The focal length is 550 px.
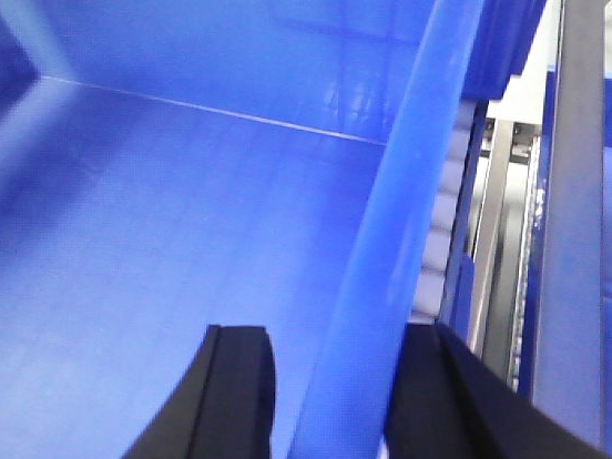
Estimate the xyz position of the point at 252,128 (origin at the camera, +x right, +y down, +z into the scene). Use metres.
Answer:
(-0.036, -0.068, 0.367)

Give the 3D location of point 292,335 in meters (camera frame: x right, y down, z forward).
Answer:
(-0.007, 0.056, 0.292)

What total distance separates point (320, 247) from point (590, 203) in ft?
0.62

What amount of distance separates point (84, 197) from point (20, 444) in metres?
0.14

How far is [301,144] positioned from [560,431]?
0.979ft

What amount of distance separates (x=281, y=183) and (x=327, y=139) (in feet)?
0.15

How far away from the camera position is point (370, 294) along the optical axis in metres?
0.10

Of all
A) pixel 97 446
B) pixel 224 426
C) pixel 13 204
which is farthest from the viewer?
pixel 13 204

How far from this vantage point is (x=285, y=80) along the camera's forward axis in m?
0.32

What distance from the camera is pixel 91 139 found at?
0.37 m

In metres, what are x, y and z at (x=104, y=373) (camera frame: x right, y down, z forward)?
(-0.102, 0.073, 0.285)

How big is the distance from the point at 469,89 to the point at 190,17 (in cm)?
21.0

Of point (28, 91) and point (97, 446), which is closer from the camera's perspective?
point (97, 446)

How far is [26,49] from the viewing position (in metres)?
0.38

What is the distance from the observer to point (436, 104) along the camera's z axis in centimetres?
14.7

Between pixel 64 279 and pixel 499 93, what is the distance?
32.9 centimetres

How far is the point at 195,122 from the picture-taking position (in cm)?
37.2

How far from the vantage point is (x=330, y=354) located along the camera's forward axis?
11.0 centimetres

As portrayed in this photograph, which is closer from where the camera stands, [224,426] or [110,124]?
[224,426]

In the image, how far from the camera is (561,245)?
1.135ft

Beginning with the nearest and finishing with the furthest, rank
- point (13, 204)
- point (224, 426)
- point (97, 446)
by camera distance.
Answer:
point (224, 426) < point (97, 446) < point (13, 204)

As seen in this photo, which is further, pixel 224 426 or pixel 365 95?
pixel 365 95

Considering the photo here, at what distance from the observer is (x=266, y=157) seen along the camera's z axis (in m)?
0.36
